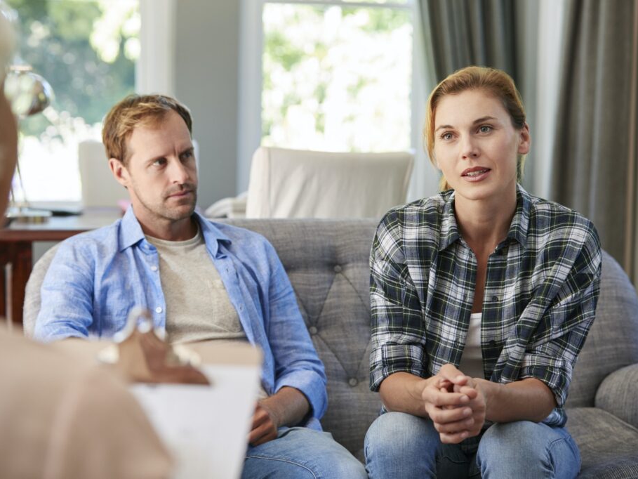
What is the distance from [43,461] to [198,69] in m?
4.71

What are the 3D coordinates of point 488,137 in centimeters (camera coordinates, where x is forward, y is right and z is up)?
(172, 34, 21)

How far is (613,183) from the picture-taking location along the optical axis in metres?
3.95

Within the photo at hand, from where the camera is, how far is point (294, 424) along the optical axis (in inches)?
70.7

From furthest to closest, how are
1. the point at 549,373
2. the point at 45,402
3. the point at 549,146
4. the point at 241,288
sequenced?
the point at 549,146 → the point at 241,288 → the point at 549,373 → the point at 45,402

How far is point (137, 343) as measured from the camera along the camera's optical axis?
0.72 m

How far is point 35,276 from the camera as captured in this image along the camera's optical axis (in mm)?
1894

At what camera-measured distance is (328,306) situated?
2.13 meters

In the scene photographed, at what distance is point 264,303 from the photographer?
6.34 feet

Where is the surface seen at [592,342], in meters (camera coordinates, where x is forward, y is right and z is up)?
(2.11, 0.68, -0.26)

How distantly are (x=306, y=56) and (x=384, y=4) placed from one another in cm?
58

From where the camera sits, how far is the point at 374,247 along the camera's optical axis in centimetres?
179

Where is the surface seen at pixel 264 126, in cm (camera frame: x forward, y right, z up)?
(519, -34, 69)

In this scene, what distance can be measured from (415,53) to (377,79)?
0.90 feet

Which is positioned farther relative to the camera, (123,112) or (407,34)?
(407,34)

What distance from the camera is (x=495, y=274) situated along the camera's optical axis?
1.70 m

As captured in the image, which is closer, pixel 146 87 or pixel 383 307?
pixel 383 307

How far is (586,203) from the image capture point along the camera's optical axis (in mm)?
4076

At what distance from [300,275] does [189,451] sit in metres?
1.49

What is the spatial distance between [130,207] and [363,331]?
2.14 feet

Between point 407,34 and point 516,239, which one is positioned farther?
point 407,34

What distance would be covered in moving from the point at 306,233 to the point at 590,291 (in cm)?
77

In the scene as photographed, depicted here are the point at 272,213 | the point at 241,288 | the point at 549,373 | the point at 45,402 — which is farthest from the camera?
the point at 272,213
